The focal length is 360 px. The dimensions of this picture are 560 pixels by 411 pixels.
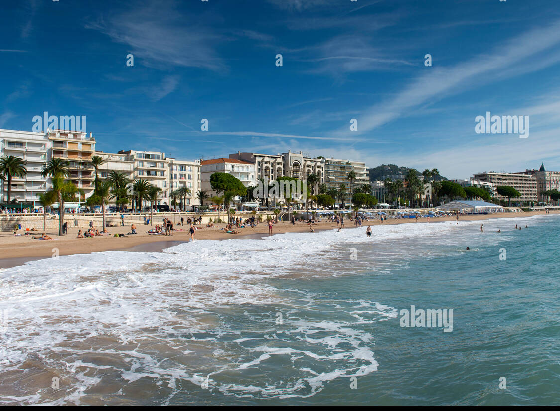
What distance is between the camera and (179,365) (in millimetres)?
7075

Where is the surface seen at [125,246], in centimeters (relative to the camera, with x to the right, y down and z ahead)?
(-1247, 333, 2917)

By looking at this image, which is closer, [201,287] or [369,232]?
[201,287]

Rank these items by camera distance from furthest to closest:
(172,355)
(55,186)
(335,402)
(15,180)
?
(15,180) > (55,186) > (172,355) > (335,402)

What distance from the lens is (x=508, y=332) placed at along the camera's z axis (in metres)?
9.09

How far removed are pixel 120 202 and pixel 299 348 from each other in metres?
57.3

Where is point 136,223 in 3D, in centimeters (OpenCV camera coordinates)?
(-2090, 267, 5268)

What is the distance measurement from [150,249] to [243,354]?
70.8ft

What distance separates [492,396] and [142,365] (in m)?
6.35

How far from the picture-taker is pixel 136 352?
768 cm

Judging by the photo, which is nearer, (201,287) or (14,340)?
(14,340)

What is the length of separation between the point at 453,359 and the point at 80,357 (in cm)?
770

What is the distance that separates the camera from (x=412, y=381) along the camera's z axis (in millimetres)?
6481

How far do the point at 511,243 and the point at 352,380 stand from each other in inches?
1317

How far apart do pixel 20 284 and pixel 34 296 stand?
2.74m

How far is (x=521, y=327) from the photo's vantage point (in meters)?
9.47

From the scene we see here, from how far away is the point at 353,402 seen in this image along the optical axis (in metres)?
5.67

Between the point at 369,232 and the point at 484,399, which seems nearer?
the point at 484,399

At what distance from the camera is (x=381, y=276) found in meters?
16.3

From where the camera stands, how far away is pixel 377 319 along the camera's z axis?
32.5 ft

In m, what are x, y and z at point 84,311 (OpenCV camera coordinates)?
(-5.80, 3.15, 10.66)

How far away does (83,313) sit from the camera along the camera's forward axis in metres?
10.4

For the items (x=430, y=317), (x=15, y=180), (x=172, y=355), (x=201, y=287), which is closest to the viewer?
(x=172, y=355)
